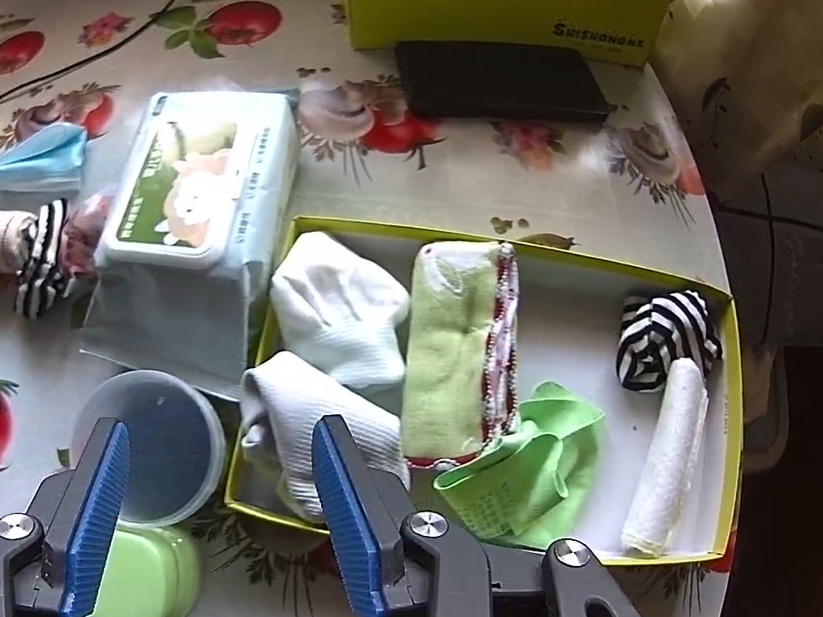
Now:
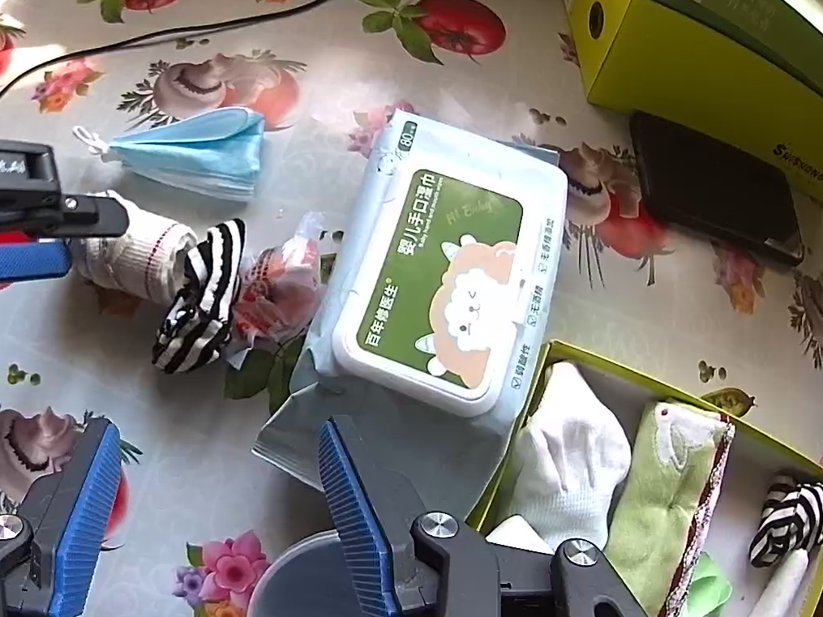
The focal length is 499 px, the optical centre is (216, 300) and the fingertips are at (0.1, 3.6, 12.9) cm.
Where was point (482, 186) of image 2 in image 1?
[207, 120]
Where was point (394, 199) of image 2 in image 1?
[144, 147]
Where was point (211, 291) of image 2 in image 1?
[39, 243]
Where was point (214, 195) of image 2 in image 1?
[53, 190]
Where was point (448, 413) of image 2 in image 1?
[186, 270]
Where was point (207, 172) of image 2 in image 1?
[45, 174]
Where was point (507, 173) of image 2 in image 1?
[230, 108]
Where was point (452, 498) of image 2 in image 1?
[221, 346]
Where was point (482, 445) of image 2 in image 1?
[223, 292]
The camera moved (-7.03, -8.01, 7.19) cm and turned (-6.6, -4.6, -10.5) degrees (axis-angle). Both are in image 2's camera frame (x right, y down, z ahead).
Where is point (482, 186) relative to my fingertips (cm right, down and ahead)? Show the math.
Match in image 1: (207, 120)
Lens distortion: too large to triangulate
Depth ≈ 17.7 cm
Right of the camera ≈ 10.7 cm
Down from the camera ≈ -4.6 cm
From the fingertips = (right, down, depth) - fingertips = (10.7, -4.6, 17.7) - (0.1, 3.6, 12.9) = (10.6, -8.2, 4.8) cm
Would the fingertips close on that exact spot? no
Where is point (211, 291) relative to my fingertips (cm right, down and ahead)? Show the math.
Match in image 1: (39, 243)
Lens distortion: small
Without the rotation = (39, 243) rotated by (6.6, 4.6, 10.5) degrees = (98, 158)
Disparity in y = 158 - 291 = -133 px
Pixels from centre = 158 - 300 = -142 px
Depth = (focal length · move down - pixels from centre · move ahead) / disparity = (499 · (-8.01) - (-142) · 7.19) / (-133) = (-3996.99 - (-1020.98)) / (-133) = -2976.01 / (-133) = 22.4 cm
Right of the camera = (x - centre x) · depth / focal length = (211 - 216) · 22.4 / 499 = -0.2 cm
Down from the camera = (y - centre y) · depth / focal length = (291 - 300) · 22.4 / 499 = -0.4 cm
From the fingertips = (right, down, depth) - fingertips = (-0.2, -0.4, 22.4) - (0.1, 3.6, 12.9) = (-0.3, -4.0, 9.5) cm
Would the fingertips close on that exact spot? no
